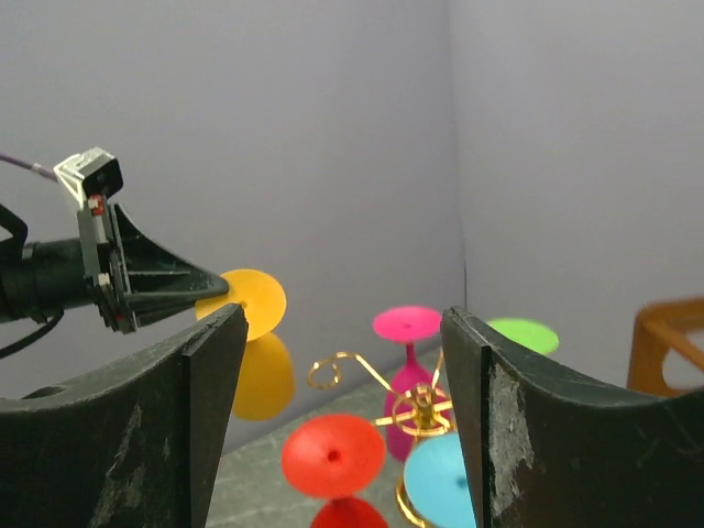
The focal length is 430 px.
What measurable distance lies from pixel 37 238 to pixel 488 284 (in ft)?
2.760

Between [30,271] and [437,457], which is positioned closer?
[437,457]

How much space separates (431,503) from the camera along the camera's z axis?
26.1 cm

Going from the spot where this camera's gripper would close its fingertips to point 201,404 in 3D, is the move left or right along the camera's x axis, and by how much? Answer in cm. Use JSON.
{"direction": "left", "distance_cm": 3.7}

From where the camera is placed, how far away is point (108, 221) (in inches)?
13.60

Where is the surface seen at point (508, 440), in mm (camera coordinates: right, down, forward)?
(29, 35, 85)

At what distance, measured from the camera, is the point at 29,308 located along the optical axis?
0.321 m

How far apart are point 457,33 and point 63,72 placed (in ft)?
2.174

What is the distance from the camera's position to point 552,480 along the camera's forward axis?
66 millimetres

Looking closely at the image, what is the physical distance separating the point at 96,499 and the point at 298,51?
744 mm

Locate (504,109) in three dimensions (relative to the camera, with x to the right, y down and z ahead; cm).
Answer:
(26.8, -28.2, 80.1)

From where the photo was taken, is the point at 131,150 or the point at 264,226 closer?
the point at 131,150

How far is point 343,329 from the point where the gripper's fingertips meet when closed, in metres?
0.751

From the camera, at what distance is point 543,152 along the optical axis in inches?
30.05

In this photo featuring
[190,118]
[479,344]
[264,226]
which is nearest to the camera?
[479,344]

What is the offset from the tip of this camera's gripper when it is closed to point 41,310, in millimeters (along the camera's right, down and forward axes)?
(-240, 21, 176)

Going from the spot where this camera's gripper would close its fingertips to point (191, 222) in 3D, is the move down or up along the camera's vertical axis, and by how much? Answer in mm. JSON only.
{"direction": "up", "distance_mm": 77}

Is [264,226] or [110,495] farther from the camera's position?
[264,226]

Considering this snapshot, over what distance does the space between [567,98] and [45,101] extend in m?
0.758

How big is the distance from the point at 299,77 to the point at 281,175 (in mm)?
164

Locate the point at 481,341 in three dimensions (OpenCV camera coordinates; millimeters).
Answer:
(29, 19, 104)

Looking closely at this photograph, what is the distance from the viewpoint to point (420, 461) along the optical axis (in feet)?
0.947

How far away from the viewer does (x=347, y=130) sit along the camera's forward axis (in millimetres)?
783

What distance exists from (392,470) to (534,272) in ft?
1.527

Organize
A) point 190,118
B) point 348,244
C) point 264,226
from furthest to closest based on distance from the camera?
point 348,244, point 264,226, point 190,118

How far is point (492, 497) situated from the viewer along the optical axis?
95 millimetres

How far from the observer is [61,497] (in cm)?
6.2
